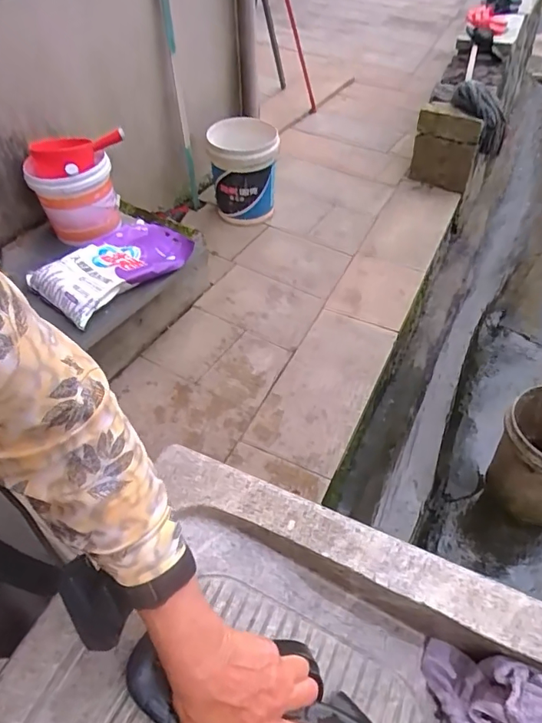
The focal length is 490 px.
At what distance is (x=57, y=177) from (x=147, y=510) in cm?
138.6

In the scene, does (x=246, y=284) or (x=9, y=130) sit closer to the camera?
(x=9, y=130)

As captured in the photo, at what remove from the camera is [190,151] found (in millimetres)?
2178

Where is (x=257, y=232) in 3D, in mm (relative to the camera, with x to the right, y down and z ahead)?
(-59, -568, 2169)

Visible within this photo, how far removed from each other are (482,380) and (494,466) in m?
0.479

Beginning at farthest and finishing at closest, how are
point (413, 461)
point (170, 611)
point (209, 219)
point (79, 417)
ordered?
point (209, 219), point (413, 461), point (170, 611), point (79, 417)

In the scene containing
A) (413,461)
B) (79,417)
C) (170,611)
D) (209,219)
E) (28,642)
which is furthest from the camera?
(209,219)

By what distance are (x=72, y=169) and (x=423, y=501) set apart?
161.3cm

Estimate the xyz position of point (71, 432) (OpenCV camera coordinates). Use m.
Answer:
(-0.139, 0.049, 0.342)

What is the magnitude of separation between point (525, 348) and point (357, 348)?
0.925 m

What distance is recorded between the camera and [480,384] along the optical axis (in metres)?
2.049

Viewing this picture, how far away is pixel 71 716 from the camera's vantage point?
1.454ft

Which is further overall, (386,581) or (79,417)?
(386,581)

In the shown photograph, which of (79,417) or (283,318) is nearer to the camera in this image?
(79,417)

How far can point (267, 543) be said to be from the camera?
0.555m

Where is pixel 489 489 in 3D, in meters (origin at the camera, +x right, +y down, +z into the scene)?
(0.773, 0.452, 1.737)

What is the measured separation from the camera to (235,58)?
6.966ft

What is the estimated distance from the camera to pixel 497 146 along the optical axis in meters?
2.472

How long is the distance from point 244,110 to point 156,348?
122.0 cm

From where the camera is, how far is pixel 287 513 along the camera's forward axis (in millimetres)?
545

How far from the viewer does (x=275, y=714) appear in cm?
41.5

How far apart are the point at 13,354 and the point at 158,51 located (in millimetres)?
2012

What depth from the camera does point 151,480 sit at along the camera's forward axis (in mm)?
388
